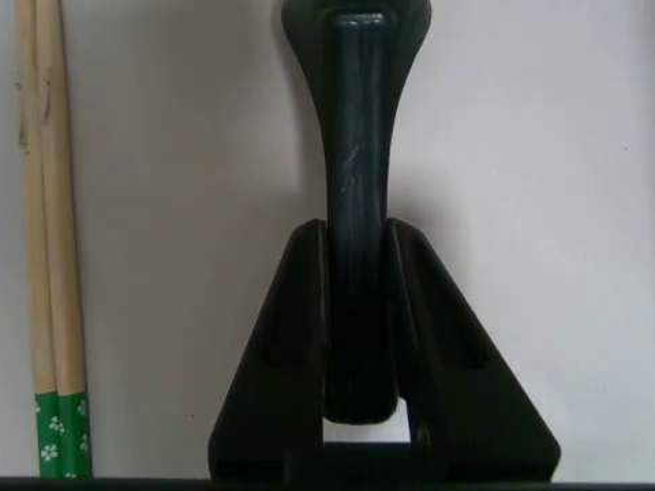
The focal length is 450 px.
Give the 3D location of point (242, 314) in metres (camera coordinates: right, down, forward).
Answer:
(-0.029, 0.023, 0.150)

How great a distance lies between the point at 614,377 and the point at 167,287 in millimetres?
153

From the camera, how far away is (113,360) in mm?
146

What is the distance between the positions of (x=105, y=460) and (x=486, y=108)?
0.549ft

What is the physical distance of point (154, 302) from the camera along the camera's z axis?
0.149 meters

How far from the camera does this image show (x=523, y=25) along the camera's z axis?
144 mm

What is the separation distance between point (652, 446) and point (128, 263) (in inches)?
7.44

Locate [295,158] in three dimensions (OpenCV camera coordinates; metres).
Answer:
(-0.011, -0.029, 0.149)

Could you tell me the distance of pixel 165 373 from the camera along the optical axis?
147 mm

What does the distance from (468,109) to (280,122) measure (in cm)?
6.1

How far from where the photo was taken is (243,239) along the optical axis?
15.1 cm

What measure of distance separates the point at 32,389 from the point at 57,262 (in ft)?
0.141

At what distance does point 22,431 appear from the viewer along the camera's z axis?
0.144 meters

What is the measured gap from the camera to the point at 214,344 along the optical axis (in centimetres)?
14.9

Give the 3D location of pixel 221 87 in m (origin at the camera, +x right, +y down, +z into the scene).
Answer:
(-0.035, -0.052, 0.147)

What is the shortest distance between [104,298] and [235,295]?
0.043 meters

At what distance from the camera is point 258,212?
0.151 meters

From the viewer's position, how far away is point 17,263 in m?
0.145
